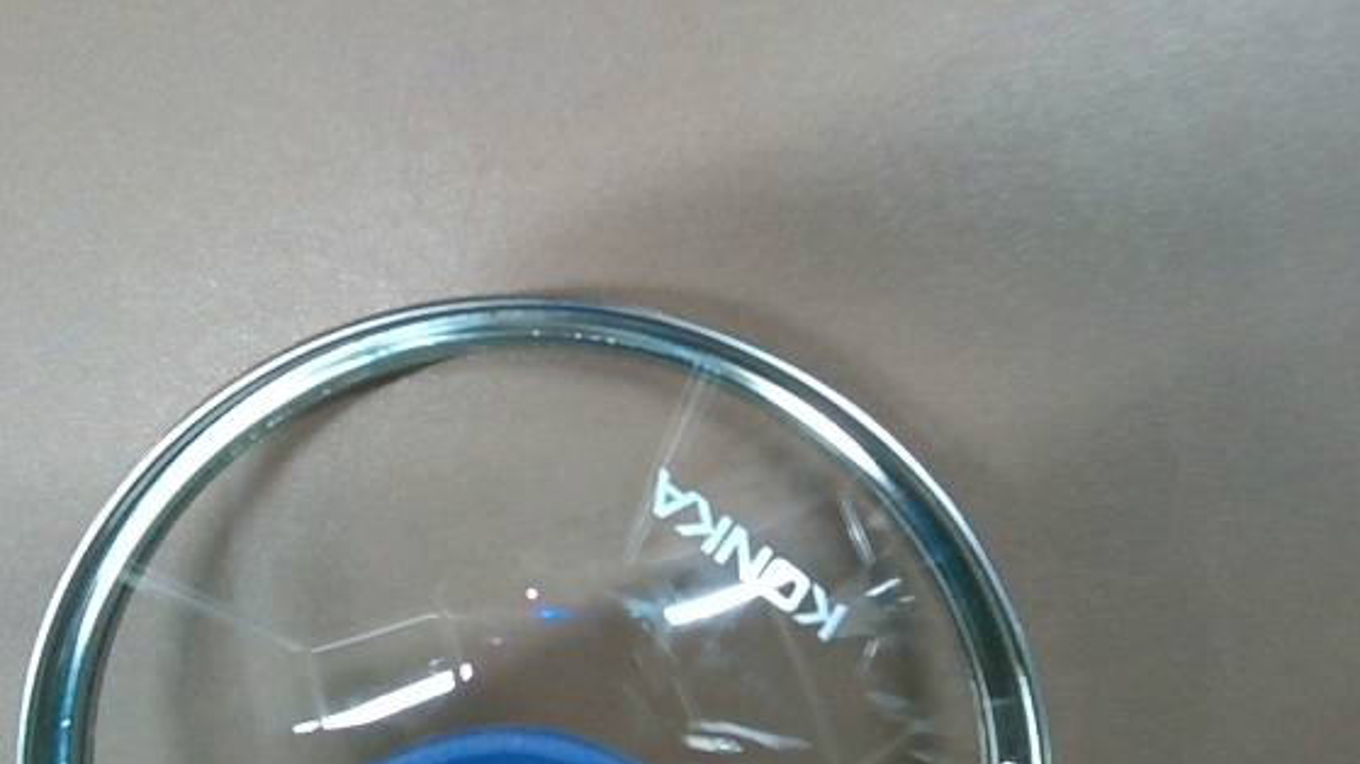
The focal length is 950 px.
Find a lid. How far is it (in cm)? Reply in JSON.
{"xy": [587, 519], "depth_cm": 17.1}
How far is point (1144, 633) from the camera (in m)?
0.173
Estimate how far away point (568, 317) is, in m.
0.164
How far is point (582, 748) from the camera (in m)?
0.128
